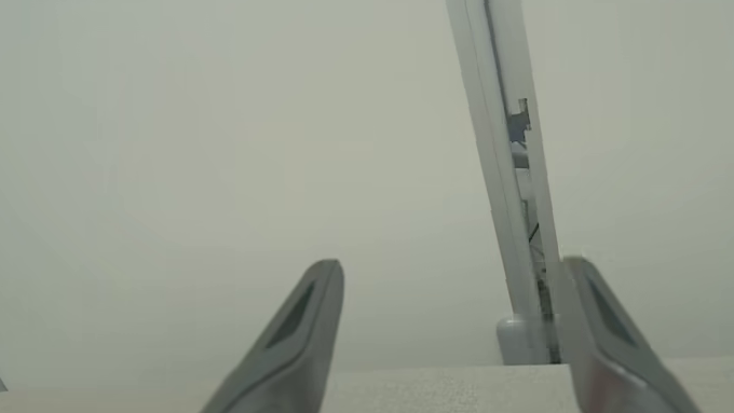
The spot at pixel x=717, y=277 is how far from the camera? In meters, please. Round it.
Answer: Approximately 0.55 meters.
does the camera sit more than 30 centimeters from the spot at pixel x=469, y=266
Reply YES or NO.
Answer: YES.
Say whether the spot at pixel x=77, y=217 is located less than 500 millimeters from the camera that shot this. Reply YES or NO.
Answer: NO.
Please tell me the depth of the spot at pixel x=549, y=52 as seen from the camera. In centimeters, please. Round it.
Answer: Approximately 53 centimeters.
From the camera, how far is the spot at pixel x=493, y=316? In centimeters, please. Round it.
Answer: Approximately 66 centimeters.
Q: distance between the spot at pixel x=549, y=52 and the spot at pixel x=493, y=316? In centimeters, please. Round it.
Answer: Approximately 32 centimeters.
